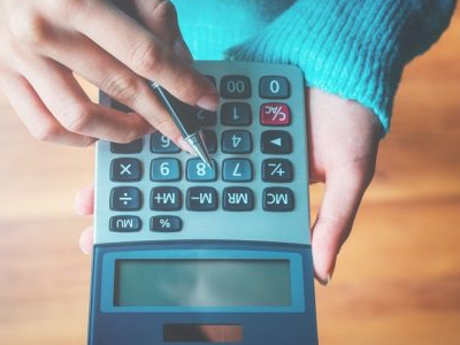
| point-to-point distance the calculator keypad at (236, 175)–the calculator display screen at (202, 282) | 0.05 metres. |
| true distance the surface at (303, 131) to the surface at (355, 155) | 0.03 metres. |
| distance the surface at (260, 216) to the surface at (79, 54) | 0.11 metres. |
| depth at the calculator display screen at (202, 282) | 0.40 metres. |
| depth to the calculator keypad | 0.42 metres. |
